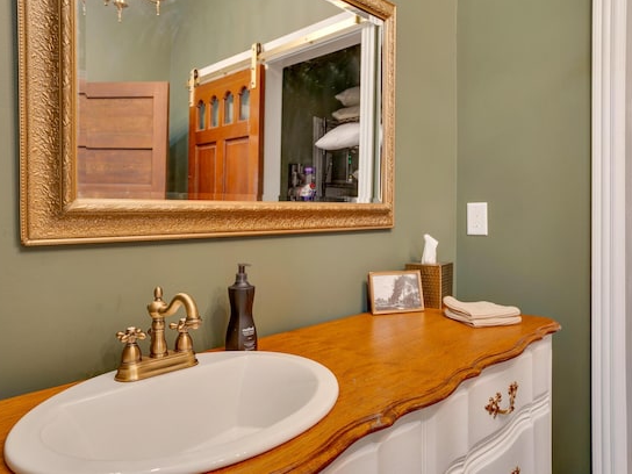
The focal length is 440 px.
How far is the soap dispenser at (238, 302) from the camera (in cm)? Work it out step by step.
Edge pixels: (241, 263), (241, 350)
Physical size ~ 19.1 cm
Apparent size = 350 - 263 = 87 px
Distance = focal length * physical size / apparent size = 440 * 19.1 / 87 = 96.6 cm
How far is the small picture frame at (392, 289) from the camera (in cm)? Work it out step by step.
Edge pixels: (368, 291), (422, 291)
Physical size ~ 17.4 cm
Apparent size = 422 - 368 = 54 px
Distance = focal length * physical size / apparent size = 440 * 17.4 / 54 = 141.8 cm
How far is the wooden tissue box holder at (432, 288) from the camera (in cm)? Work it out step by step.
Edge pixels: (405, 268), (453, 268)
Physical size ~ 15.9 cm
Apparent size = 453 - 405 = 48 px
Distance = focal length * physical size / apparent size = 440 * 15.9 / 48 = 145.8 cm
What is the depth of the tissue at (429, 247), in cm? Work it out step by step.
Edge pixels: (429, 234), (426, 264)
Physical size ~ 10.2 cm
Apparent size = sqrt((429 - 426)**2 + (264 - 234)**2) = 30 px
Distance = focal length * physical size / apparent size = 440 * 10.2 / 30 = 149.6 cm
